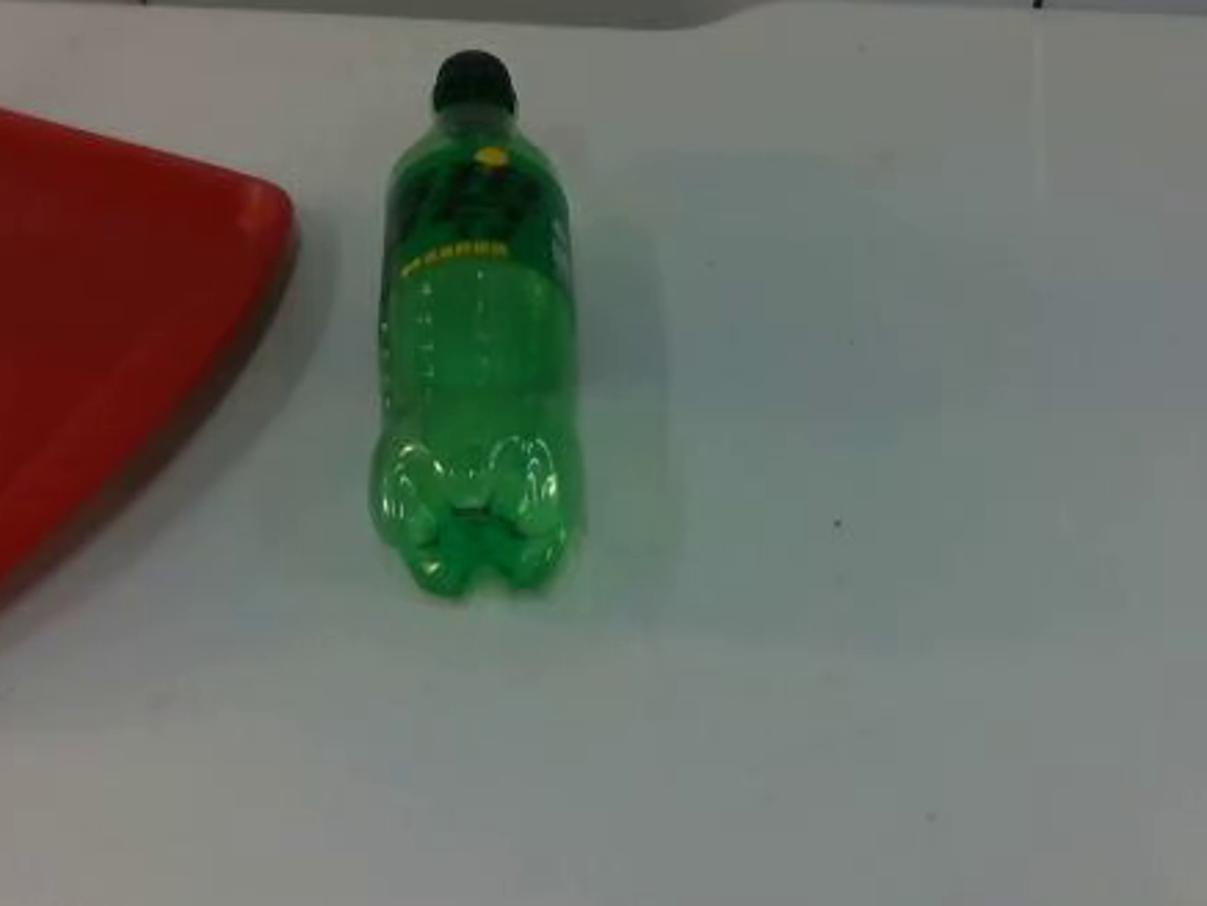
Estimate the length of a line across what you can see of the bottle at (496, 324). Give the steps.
Actual size ≈ 6.0 cm
Opposite edges: (379, 324), (573, 324)
Apparent size = 573 − 379 = 194 px
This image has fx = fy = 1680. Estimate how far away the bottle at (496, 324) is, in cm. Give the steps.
Depth = focal length × actual size ÷ apparent size = 1680 × 6.0 ÷ 194 = 52.0 cm
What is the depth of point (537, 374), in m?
0.506
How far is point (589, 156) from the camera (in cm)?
66.4
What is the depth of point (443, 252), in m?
0.533
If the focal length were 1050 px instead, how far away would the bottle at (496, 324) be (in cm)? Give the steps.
Depth = focal length × actual size ÷ apparent size = 1050 × 6.0 ÷ 194 = 32.5 cm
